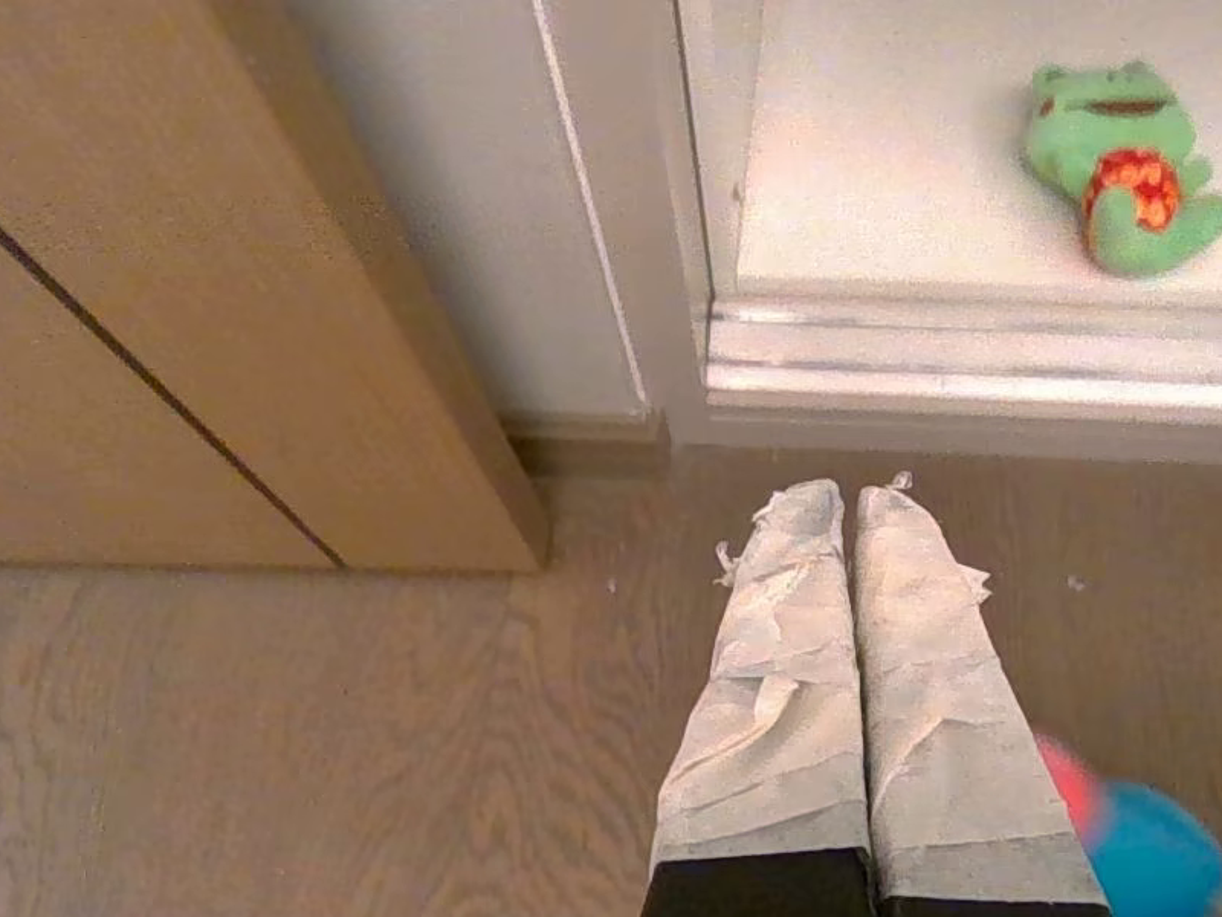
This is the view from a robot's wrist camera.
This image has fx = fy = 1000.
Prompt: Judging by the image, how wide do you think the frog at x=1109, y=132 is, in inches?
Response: about 4.1 in

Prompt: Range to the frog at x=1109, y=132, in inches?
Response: about 28.2 in

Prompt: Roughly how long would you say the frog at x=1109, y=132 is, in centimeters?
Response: about 17.5 cm

